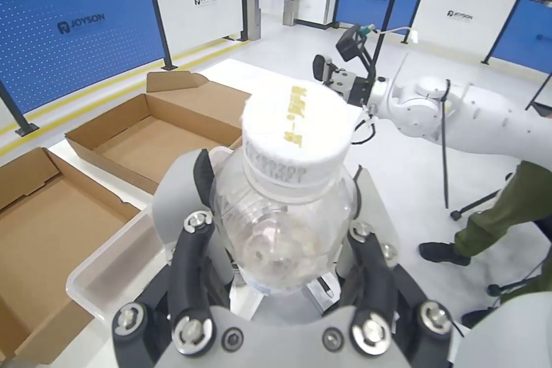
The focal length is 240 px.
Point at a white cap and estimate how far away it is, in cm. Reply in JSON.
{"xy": [297, 133], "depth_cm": 7.5}
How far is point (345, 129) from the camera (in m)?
0.077
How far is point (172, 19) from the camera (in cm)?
259.7
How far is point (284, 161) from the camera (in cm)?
7.1
